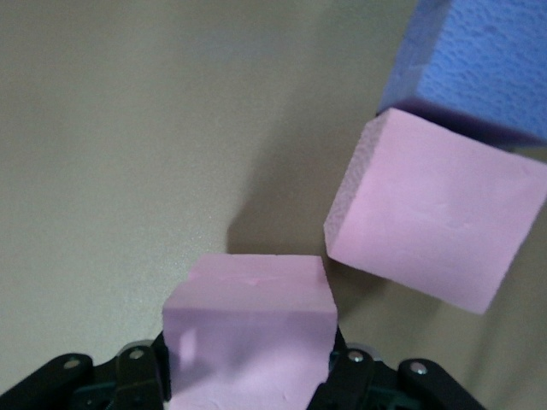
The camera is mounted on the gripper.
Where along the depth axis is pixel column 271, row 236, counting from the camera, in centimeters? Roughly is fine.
19 cm
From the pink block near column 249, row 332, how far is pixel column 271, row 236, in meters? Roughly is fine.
0.08 m
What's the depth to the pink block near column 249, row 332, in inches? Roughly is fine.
5 in
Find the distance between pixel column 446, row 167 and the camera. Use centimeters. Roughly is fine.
12 cm
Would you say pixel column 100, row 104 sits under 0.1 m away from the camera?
no
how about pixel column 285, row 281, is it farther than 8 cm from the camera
yes
